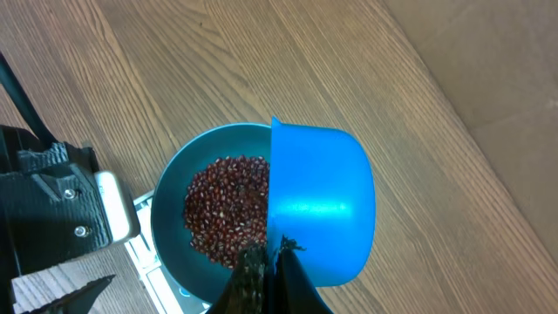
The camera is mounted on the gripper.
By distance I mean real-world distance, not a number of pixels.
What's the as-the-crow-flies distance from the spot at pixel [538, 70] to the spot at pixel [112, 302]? The Euclidean distance from the spot at pixel [538, 70] to the spot at pixel [112, 302] measures 54.2 centimeters.
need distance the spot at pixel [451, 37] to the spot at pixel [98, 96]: From the spot at pixel [451, 37] to the spot at pixel [98, 96] it is 46.5 centimeters.
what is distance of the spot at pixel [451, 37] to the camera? Relative to the camera, the spot at pixel [451, 37] sits at a depth of 37.4 centimeters.
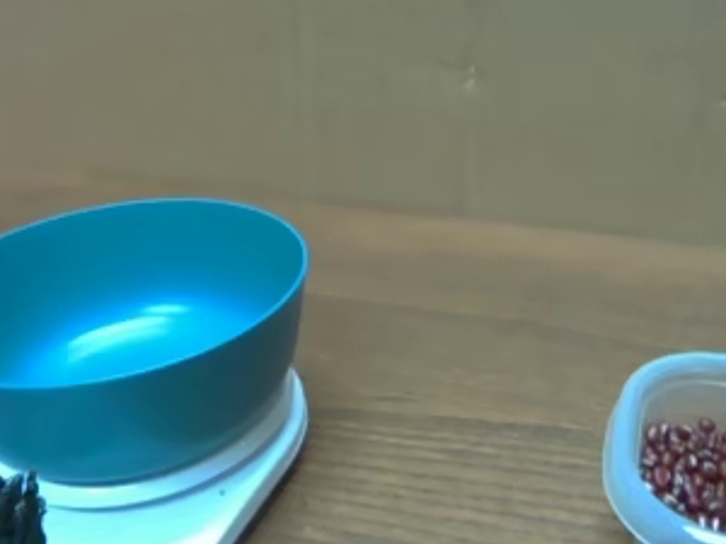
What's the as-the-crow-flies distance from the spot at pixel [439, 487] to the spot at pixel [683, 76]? The Euclidean distance from the spot at pixel [439, 487] to the spot at pixel [683, 76] measures 35.7 centimeters.
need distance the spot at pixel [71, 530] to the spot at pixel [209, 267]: From the spot at pixel [71, 530] to the spot at pixel [209, 267] it is 14.7 centimeters.
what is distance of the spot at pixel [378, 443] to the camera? Relative to the camera, the spot at pixel [378, 443] sits at a depth of 40.3 centimeters.
